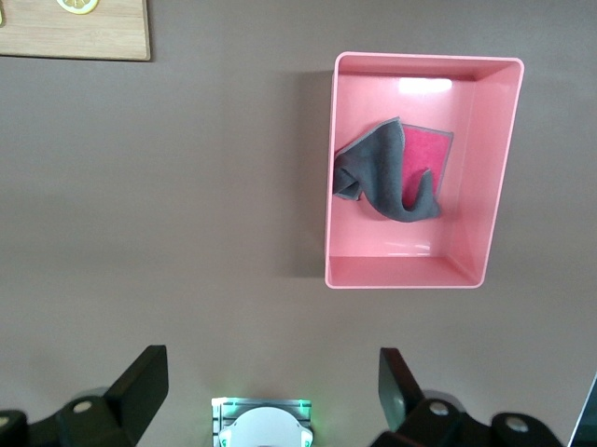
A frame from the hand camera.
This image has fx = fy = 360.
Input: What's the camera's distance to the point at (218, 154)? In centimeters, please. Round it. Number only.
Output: 57
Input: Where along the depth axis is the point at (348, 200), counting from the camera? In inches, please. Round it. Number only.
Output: 23
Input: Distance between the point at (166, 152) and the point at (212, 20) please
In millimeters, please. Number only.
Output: 203
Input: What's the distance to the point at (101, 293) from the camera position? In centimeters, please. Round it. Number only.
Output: 63
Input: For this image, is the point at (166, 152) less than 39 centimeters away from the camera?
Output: no
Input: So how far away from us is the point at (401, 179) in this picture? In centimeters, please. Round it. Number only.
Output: 55
